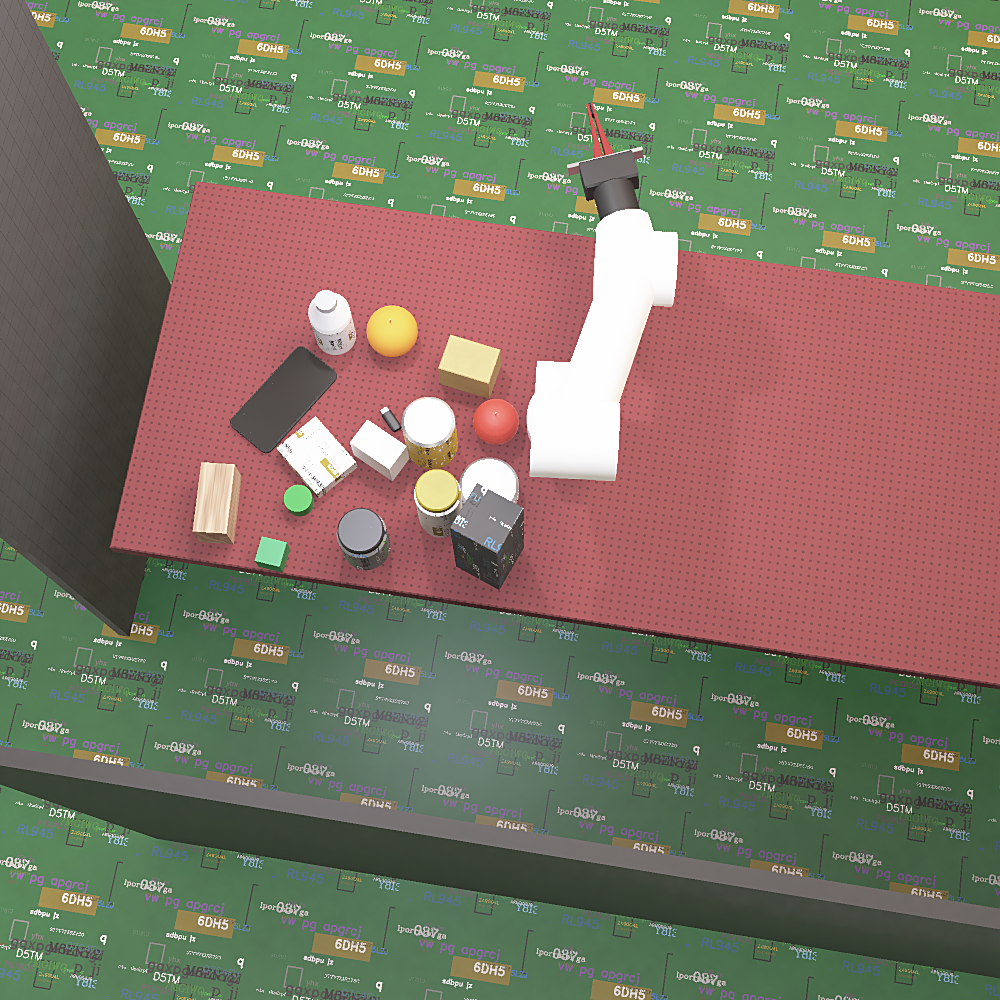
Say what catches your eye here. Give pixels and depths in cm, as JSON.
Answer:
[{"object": "block", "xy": [272, 554], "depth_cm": 225.2}, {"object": "box", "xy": [379, 450], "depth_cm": 226.7}]

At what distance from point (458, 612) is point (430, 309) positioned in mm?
776

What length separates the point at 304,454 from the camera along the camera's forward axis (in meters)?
2.302

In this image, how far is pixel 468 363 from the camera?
2.295 meters

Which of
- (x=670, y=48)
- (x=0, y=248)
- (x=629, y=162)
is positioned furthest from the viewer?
(x=670, y=48)

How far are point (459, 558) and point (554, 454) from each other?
0.278 metres

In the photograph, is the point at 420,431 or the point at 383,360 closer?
the point at 420,431

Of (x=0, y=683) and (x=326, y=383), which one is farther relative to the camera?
(x=0, y=683)

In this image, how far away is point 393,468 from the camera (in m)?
2.278

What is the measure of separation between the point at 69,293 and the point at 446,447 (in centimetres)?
62.0

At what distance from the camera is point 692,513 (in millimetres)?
2298

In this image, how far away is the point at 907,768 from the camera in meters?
2.902

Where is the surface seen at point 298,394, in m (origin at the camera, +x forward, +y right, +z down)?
(2.347, -0.293, -0.153)

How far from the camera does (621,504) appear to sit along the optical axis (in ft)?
7.556

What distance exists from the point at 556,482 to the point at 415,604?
756 millimetres

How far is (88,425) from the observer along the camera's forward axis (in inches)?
100.85

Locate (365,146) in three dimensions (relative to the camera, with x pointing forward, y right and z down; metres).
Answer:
(3.259, -0.271, -0.713)

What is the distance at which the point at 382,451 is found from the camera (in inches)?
89.24
